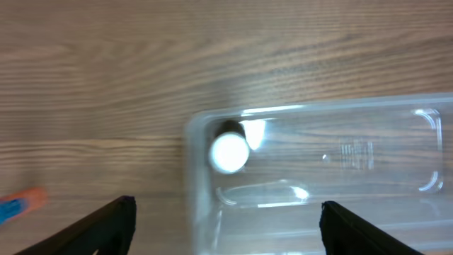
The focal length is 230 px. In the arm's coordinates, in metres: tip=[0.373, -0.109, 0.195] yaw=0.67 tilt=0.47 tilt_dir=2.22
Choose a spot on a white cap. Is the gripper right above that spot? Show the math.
White cap: at (230, 151)
Spot straight below the gripper: (225, 172)
Offset right in the picture ≈ 0.003 m
Offset up in the picture ≈ 0.017 m
Picture right, in the arm's axes = (cos(yaw), sin(yaw)) = (cos(0.67), sin(0.67)) = (0.784, 0.621)
Picture up, in the arm's axes = (-sin(yaw), cos(yaw)) = (-0.621, 0.784)
Move = offset right · picture right + offset up · picture up = 0.003 · (0.784, 0.621) + 0.017 · (-0.621, 0.784) = (-0.008, 0.015) m
New position = tip + move = (0.373, -0.109) + (-0.008, 0.015) = (0.365, -0.094) m
Length of the move = √((-0.008)² + 0.015²) = 0.017 m
Lined up (within 0.02 m)? 0.017 < 0.02, so yes
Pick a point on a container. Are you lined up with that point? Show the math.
Container: at (356, 152)
Spot straight below the gripper: (225, 172)
Offset right in the picture ≈ 0.167 m
Offset up in the picture ≈ 0.005 m
Picture right, in the arm's axes = (cos(yaw), sin(yaw)) = (cos(0.67), sin(0.67)) = (0.784, 0.621)
Picture up, in the arm's axes = (-sin(yaw), cos(yaw)) = (-0.621, 0.784)
Move = offset right · picture right + offset up · picture up = 0.167 · (0.784, 0.621) + 0.005 · (-0.621, 0.784) = (0.128, 0.108) m
New position = tip + move = (0.373, -0.109) + (0.128, 0.108) = (0.501, -0.001) m
Length of the move = √(0.128² + 0.108²) = 0.167 m
Lined up (within 0.02 m)? 0.167 ≥ 0.02, so no
